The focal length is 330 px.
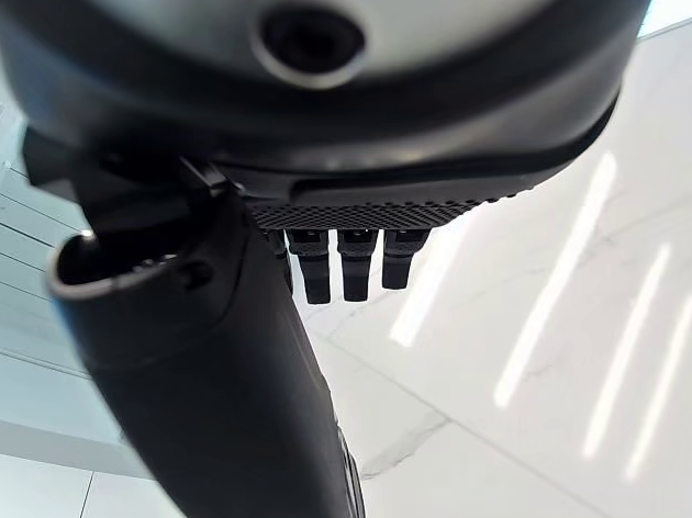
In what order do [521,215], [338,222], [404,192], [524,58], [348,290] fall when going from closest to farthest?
[524,58] < [404,192] < [338,222] < [348,290] < [521,215]

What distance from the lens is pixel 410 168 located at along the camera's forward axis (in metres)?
0.062

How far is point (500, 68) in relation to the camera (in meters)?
0.049

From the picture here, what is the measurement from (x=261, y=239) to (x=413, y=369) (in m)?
0.704

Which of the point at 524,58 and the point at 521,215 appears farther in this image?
the point at 521,215

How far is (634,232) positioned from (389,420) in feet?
1.858

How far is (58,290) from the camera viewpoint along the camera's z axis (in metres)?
0.049

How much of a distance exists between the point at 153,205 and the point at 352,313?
0.872 m

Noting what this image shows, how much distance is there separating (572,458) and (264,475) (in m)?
0.601

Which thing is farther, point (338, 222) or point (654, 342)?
point (654, 342)

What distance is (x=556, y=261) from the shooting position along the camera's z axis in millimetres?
618

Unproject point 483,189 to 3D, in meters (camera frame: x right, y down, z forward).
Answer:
(0.029, -0.014, 0.070)

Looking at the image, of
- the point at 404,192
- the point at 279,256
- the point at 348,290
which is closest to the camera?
the point at 404,192

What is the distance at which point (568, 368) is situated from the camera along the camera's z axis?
1.750ft

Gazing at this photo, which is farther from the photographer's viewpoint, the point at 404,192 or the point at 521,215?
the point at 521,215

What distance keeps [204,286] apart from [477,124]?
0.050 metres

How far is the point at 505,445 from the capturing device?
21.29 inches

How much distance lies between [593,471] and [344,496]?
0.567 meters

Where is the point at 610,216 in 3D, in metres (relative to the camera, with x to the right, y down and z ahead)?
(0.467, -0.074, 0.594)

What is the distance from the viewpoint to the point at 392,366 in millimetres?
744

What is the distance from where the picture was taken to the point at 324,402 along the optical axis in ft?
0.255

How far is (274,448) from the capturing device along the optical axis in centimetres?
6.2

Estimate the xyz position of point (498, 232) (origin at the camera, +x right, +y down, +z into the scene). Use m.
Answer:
(0.325, -0.057, 0.716)
